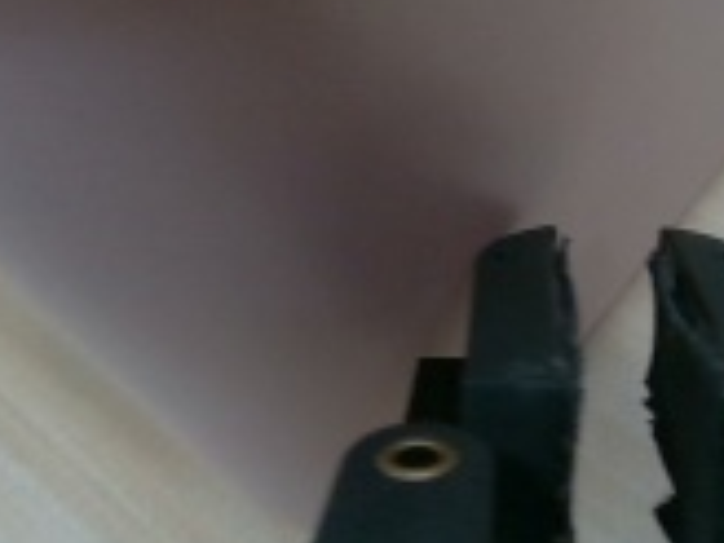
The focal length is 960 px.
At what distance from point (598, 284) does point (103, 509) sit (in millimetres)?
86

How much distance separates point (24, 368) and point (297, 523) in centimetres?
6.4

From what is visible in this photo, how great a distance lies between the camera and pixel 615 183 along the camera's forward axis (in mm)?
119

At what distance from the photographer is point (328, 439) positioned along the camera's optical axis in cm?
10.3

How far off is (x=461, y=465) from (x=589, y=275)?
76 millimetres

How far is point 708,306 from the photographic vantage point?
85 mm

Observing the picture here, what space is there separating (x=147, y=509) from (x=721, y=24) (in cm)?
11.3

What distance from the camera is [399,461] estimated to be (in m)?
0.072

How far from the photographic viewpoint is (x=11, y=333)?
0.183 meters

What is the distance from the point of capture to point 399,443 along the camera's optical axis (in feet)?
0.240

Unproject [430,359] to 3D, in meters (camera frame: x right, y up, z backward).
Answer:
(0.007, -0.009, -0.095)

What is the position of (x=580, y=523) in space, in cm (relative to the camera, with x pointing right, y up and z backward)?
(3.5, -4.0, -14.8)

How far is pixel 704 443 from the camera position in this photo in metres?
0.079

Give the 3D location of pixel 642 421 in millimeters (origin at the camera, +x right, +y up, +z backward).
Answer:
(46, -25, -154)

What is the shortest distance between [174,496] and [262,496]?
0.109 ft

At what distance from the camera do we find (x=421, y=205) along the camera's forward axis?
0.260 ft

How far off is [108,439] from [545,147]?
105mm

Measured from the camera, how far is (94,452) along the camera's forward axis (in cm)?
16.7
